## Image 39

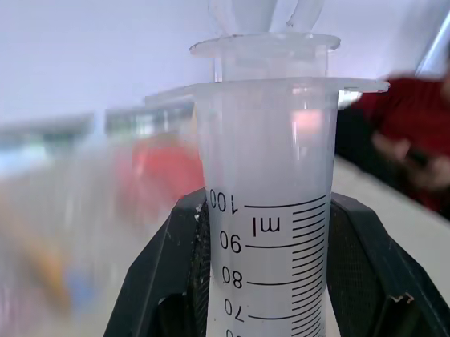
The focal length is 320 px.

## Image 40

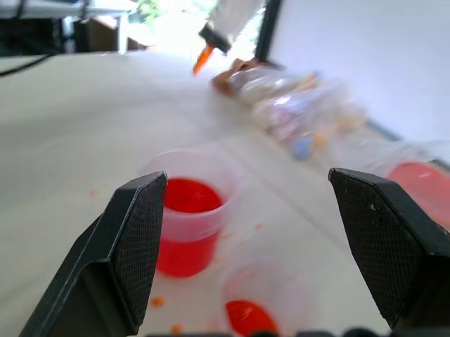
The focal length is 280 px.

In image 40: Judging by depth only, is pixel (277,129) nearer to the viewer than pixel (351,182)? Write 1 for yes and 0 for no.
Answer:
0
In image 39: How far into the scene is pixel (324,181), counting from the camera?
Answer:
Roughly 80 mm.
